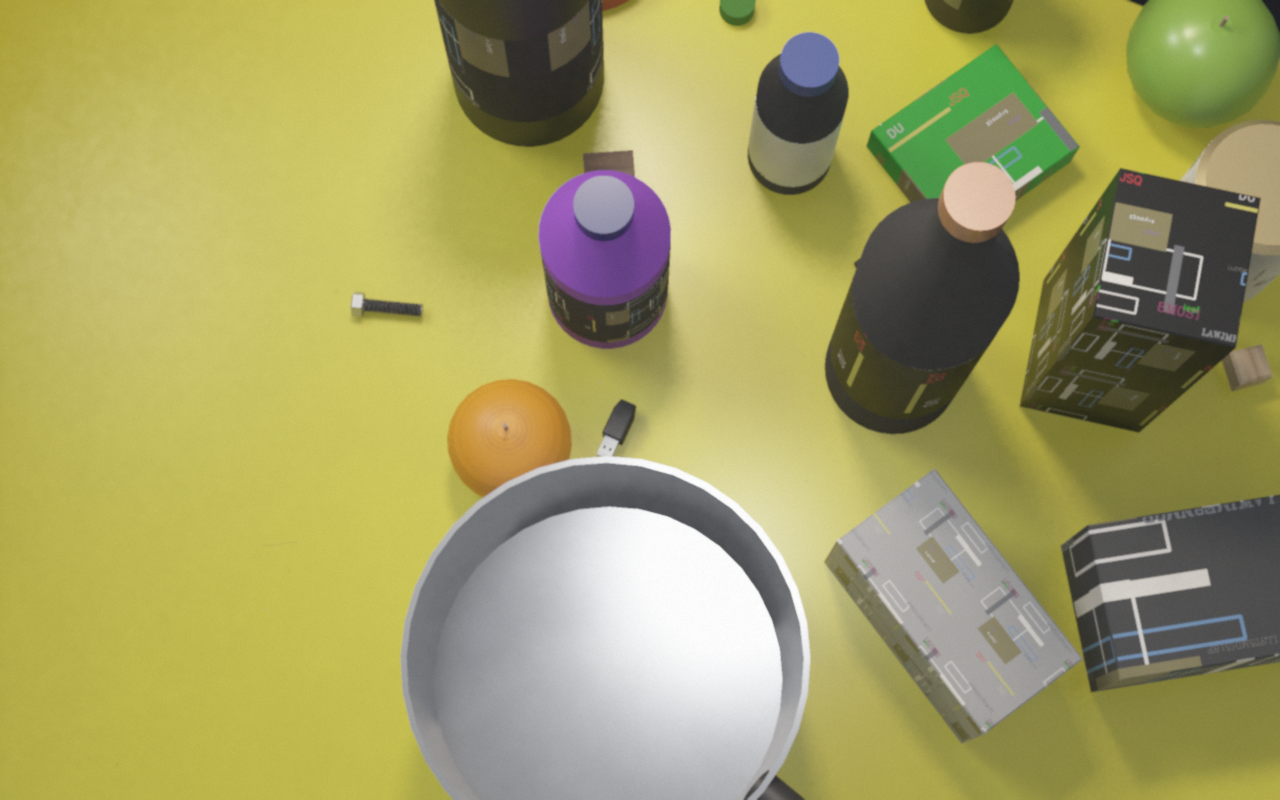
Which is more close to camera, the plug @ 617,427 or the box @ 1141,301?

That's the box.

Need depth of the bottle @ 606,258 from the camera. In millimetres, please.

1038 millimeters, roughly.

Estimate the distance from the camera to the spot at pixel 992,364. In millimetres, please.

Roughly 1157 millimeters from the viewpoint.

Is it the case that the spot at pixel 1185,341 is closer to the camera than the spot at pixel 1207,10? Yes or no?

yes

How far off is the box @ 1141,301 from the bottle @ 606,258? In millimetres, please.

I get 263 millimeters.

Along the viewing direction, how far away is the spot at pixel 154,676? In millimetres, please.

Its depth is about 1117 millimeters.

